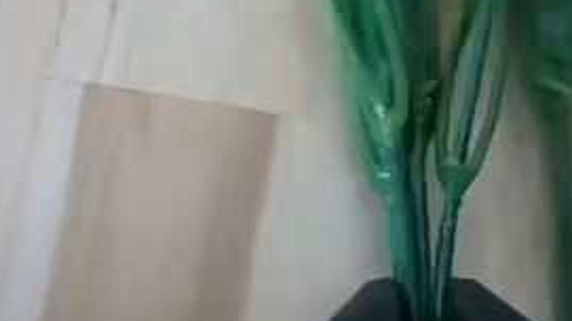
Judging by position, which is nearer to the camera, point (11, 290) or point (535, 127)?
point (11, 290)

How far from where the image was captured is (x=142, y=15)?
10.5 centimetres

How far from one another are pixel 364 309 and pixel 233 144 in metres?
0.031

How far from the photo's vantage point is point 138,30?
10.4cm

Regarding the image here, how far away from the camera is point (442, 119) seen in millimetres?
107

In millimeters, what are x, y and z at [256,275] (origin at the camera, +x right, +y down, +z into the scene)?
(-4, 16, 95)

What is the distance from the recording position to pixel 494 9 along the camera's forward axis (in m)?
0.114

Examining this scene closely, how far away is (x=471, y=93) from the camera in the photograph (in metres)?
0.109

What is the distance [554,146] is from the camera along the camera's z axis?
109mm

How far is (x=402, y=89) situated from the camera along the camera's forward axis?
0.352ft

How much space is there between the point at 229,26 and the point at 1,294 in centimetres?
4.9

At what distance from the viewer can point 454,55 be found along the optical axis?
0.111 meters

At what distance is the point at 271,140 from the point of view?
0.335 ft

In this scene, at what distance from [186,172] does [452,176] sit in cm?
4.0

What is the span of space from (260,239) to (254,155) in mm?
13

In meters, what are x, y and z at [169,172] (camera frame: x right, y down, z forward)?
(-0.016, 0.002, 0.098)

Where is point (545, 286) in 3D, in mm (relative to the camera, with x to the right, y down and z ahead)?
(40, 19, 101)

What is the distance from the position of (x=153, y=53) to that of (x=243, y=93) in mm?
14

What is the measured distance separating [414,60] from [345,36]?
0.012 m
